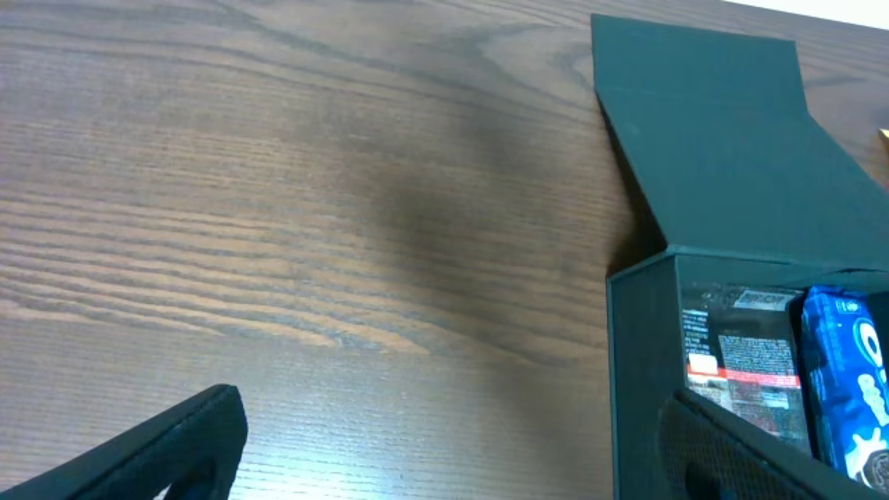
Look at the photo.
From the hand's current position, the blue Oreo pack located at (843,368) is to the right.
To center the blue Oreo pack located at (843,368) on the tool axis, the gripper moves 27 centimeters to the right and 13 centimeters down.
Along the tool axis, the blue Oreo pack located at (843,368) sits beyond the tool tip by 16 centimeters.
